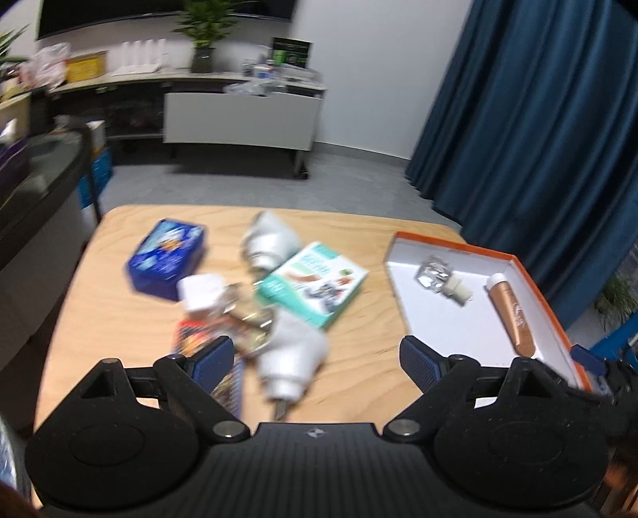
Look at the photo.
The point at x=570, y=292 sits 0.77 meters from the camera.
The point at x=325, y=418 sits 0.22 meters from the camera.
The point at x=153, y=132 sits 1.03 meters from the camera.
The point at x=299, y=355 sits 0.20 meters from the camera.
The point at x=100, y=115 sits 0.89 meters from the camera.
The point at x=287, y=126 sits 1.06 meters from the camera.
